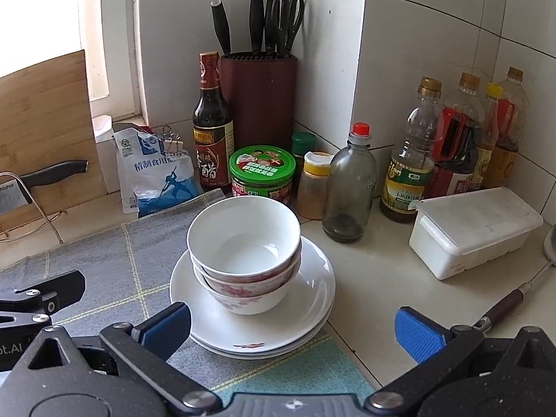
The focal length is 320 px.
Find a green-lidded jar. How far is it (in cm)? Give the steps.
Pixel: (262, 172)
Opposite edges: (229, 166), (292, 178)
Span in the image = sqrt((292 - 229)^2 + (178 - 166)^2) = 64 px
Actual span ≈ 9.7 cm
Distance from the camera = focal length * actual span / span in the image = 320 * 9.7 / 64 = 48.5 cm
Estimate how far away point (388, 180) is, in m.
0.490
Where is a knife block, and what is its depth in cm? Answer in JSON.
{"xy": [258, 91], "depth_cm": 48.2}
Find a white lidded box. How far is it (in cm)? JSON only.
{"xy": [476, 232], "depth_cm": 38.7}
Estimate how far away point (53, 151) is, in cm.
38.2
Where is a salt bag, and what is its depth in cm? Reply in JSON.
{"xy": [156, 172], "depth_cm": 48.0}
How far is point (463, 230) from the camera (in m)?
0.387
